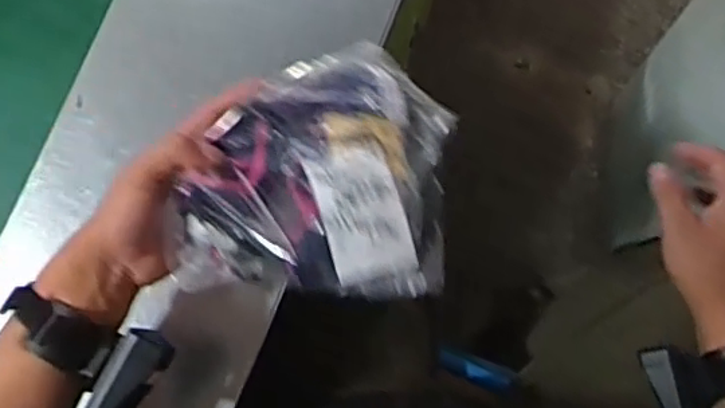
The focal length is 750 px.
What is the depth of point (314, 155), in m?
0.450
